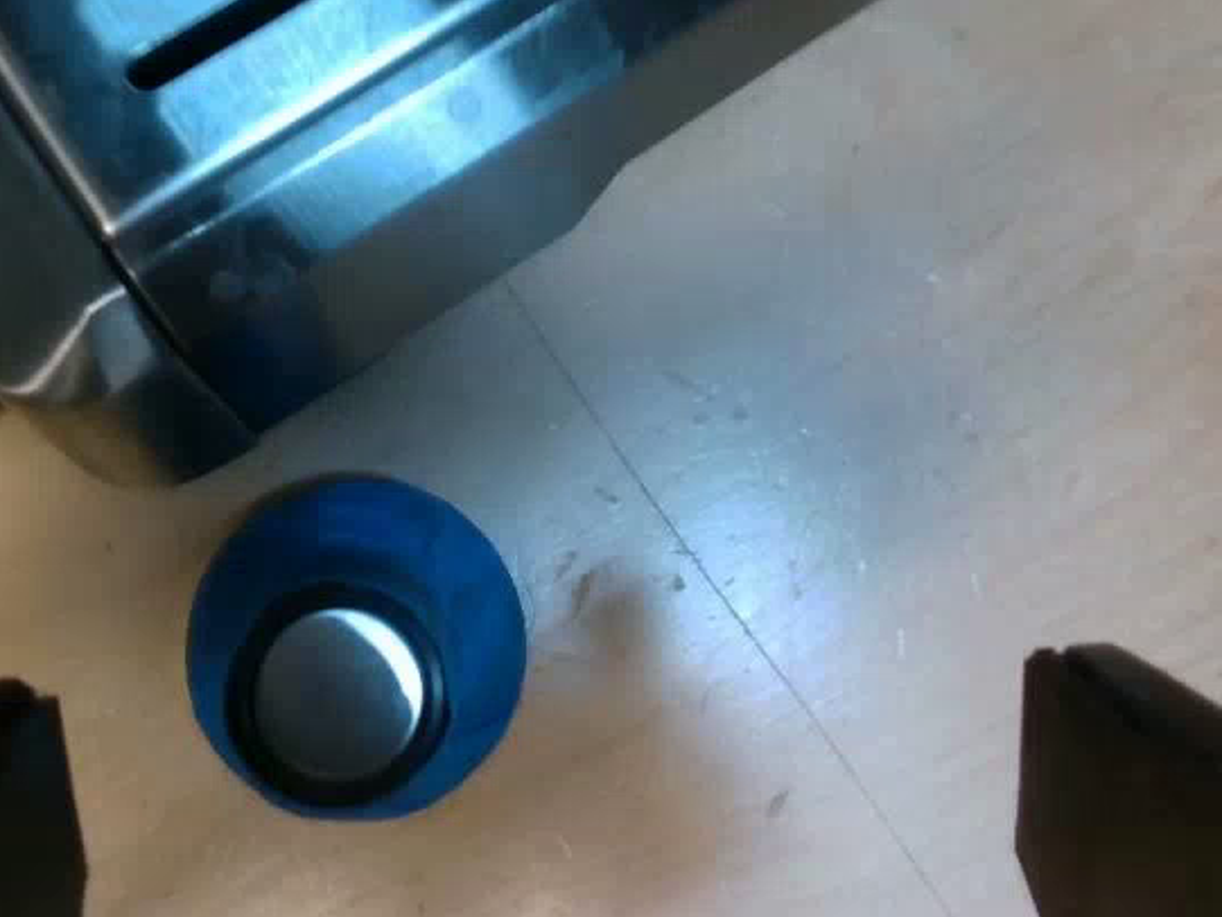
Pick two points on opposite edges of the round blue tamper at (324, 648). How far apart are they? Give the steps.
Physical span ≈ 5.1 cm
Endpoints: (188, 648), (525, 648)
Span in pixels = 525 − 188 = 337 px
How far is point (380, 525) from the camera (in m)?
0.20
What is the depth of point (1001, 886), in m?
0.22
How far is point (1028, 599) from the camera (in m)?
0.23
